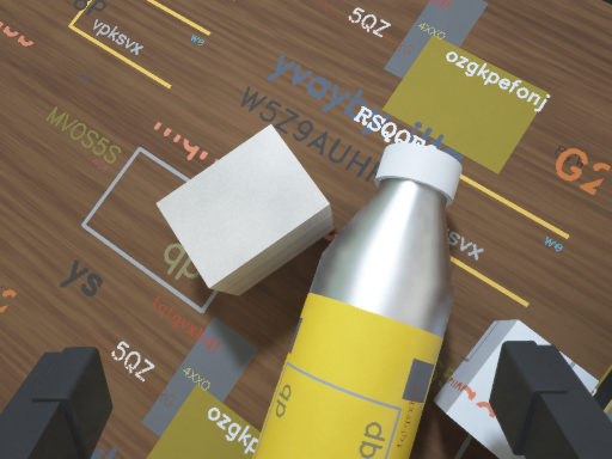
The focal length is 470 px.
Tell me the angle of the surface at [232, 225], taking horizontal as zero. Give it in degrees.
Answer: roughly 0 degrees
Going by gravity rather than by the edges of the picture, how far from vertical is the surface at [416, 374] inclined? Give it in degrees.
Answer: roughly 44 degrees
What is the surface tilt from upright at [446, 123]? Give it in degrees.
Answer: roughly 90 degrees
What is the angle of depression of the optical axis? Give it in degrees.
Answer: roughly 77 degrees
